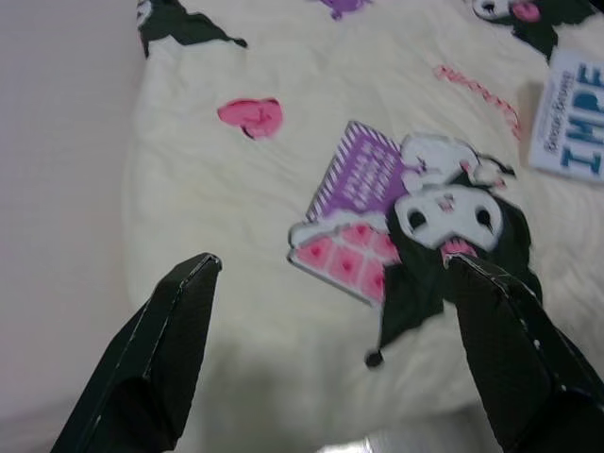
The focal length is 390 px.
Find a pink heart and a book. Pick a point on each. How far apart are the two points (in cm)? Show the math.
Pink heart: pixel (259, 118), depth ≈ 42.4 cm
Book: pixel (567, 142), depth ≈ 42.7 cm
Gap across the image ≈ 34.7 cm
Depth gap = 42.7 - 42.4 = 0.3 cm
Total distance = √(gap across the image² + depth gap²) = √(34.7² + 0.3²) = 34.7 cm
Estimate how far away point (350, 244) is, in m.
0.342
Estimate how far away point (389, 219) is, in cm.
36.2
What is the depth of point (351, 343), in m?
0.320
